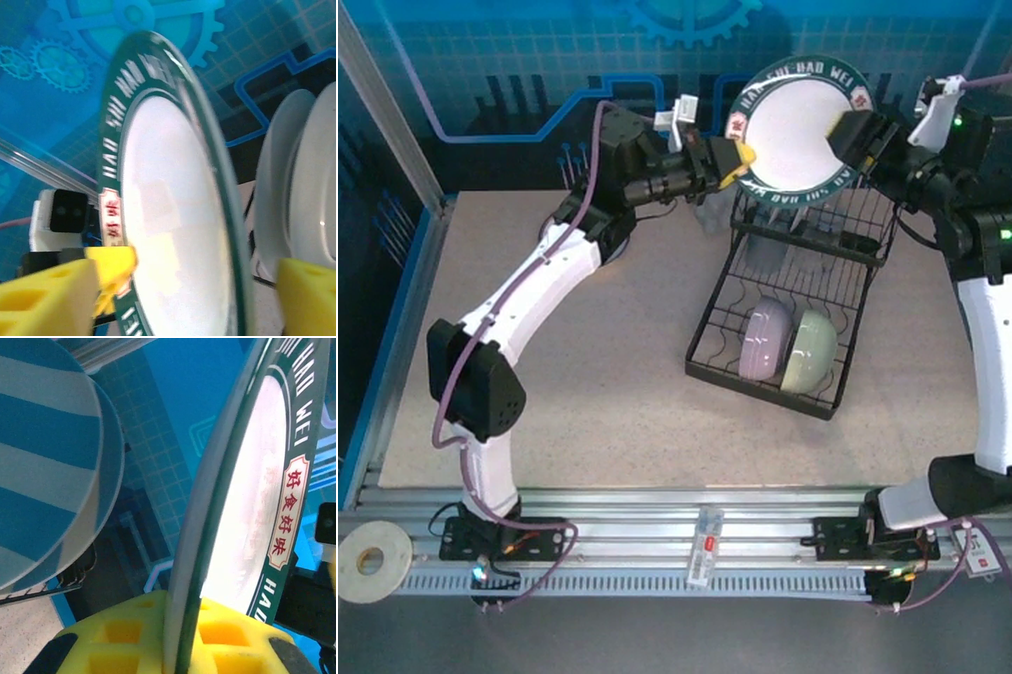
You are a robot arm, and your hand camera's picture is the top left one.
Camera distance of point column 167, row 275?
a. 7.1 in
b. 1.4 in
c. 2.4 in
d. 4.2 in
a. 7.1 in
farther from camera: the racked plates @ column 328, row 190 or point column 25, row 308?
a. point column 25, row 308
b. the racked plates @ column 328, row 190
b. the racked plates @ column 328, row 190
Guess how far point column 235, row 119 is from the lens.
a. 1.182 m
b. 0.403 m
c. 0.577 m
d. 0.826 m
c. 0.577 m
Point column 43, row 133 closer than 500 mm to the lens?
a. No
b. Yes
a. No
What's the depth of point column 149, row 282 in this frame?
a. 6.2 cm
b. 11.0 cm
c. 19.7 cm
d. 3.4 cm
c. 19.7 cm
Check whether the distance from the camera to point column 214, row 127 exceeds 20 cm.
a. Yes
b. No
b. No
